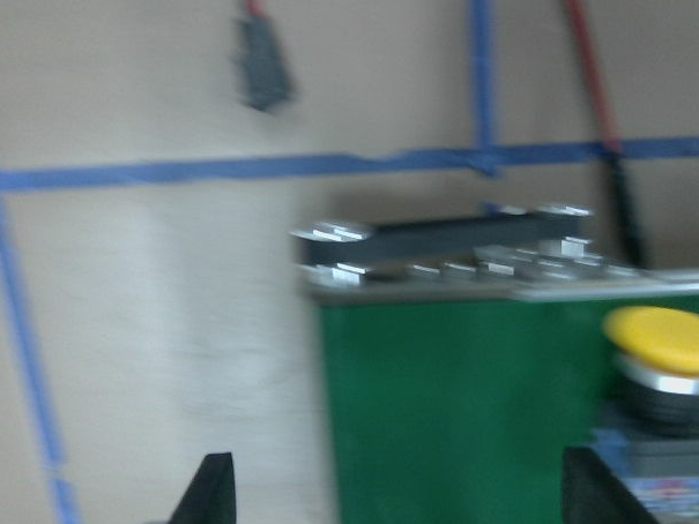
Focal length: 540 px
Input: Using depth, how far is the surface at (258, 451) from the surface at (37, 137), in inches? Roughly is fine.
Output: 8 in
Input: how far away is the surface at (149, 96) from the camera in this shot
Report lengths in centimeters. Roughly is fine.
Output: 25 cm
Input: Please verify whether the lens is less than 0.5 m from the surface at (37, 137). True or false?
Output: true
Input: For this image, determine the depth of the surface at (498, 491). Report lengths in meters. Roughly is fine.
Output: 0.22 m
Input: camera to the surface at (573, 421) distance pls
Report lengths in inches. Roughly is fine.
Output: 8 in
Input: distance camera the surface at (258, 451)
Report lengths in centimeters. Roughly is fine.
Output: 29 cm
